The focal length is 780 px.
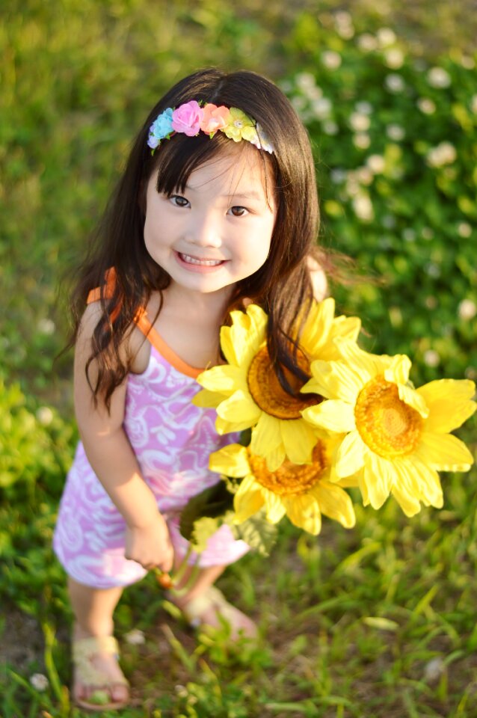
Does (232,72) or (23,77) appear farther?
(23,77)

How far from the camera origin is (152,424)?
146cm

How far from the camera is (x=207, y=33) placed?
11.4 feet

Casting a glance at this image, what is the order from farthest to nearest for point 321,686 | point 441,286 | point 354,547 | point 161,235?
point 441,286, point 354,547, point 321,686, point 161,235

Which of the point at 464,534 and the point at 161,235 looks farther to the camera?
the point at 464,534

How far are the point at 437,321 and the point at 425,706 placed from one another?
1250 mm

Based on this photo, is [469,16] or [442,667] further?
[469,16]

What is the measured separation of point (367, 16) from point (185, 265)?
108 inches

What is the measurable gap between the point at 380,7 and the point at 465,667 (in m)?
2.86

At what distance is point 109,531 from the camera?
1639 mm

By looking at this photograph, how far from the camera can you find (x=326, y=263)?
5.11 feet

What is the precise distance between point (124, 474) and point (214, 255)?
0.48m

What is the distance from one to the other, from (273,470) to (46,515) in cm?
101

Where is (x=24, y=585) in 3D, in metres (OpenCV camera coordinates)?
(-0.55, 0.58, 2.00)

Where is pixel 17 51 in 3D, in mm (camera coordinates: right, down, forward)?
(-901, -1251, 3174)

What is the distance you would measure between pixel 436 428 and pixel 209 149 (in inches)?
22.5

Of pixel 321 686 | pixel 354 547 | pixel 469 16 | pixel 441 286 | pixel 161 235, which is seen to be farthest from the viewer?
pixel 469 16

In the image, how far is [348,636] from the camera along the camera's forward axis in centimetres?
205

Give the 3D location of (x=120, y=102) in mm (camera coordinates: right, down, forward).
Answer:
(-483, -1050, 3191)

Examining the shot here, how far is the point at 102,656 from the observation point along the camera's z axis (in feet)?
6.02

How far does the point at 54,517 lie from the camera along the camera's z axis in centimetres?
207

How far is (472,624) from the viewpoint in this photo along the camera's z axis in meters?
2.06

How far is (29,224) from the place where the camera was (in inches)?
113
